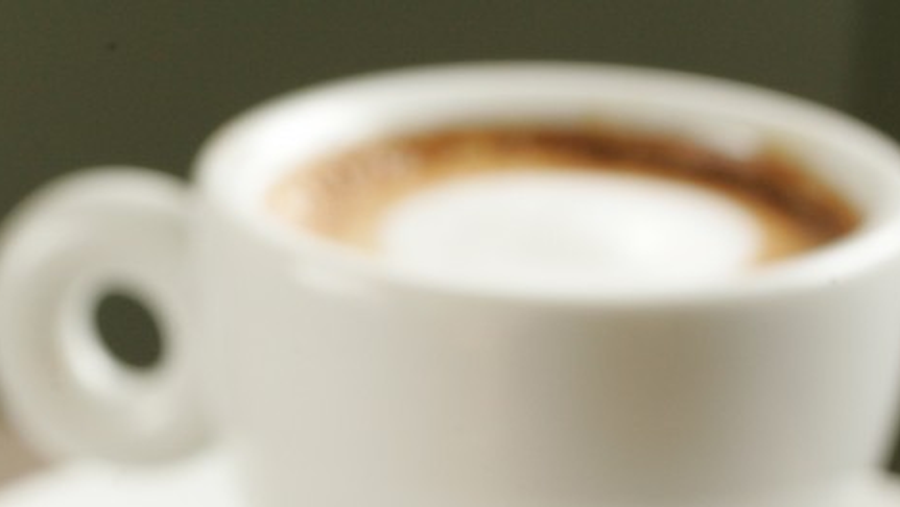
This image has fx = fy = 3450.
Q1. I want to know how far the coffee @ (563, 202) is from the white coffee cup @ (490, 396). I need it in centimeters. Tell me briefly.
A1. Somewhere around 4.3 centimeters.

Q2. Check the length of the coffee @ (563, 202). I need it in centimeters. Answer in a sentence.
A2. It comes to about 6.9 centimeters.

